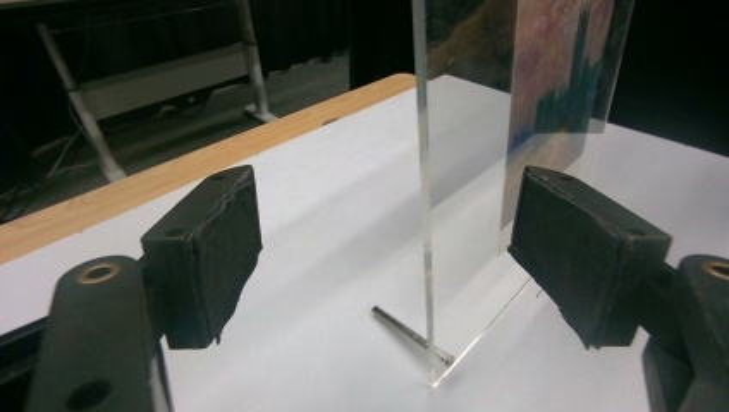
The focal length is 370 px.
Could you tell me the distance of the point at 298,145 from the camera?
490mm

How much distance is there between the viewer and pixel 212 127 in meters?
1.95

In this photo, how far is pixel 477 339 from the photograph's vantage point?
26.9 cm

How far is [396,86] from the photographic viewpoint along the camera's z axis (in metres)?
0.70

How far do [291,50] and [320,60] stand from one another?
0.911 feet

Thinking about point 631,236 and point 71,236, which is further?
point 71,236

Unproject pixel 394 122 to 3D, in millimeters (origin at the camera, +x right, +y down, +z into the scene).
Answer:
(43, -121, 541)

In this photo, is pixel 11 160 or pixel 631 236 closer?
pixel 631 236

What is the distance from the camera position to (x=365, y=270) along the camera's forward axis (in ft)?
1.06

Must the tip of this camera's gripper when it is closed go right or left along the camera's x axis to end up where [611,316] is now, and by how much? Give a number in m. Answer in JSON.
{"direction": "right", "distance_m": 0.046}

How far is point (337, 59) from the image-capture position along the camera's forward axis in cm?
278.7

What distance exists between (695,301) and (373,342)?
22.8 centimetres

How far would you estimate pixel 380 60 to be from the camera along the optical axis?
1524 mm

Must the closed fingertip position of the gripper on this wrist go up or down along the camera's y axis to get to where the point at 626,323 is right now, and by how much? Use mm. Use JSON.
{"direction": "down", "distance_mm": 29}

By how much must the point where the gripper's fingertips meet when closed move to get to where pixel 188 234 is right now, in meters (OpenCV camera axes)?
(-0.038, 0.010, -0.037)

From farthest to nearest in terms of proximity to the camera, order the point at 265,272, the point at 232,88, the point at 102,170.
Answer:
the point at 232,88 > the point at 102,170 > the point at 265,272

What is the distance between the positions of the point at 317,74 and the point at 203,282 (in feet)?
8.67

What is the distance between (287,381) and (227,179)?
19.5cm

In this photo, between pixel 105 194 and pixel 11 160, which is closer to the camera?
pixel 105 194

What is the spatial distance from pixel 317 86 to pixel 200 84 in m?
0.81

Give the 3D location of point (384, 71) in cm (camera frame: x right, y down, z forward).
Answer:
(8.1, -55.9, 154.1)

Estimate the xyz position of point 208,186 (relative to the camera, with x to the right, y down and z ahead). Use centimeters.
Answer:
(-3.8, -0.5, 9.1)

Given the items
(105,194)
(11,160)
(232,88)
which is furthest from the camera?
(232,88)

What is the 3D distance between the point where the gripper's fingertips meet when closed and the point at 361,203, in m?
0.29

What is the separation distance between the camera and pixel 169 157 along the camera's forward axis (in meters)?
1.72

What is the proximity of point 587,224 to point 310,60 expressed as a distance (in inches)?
110.47

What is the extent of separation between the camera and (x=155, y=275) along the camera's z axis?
0.07 metres
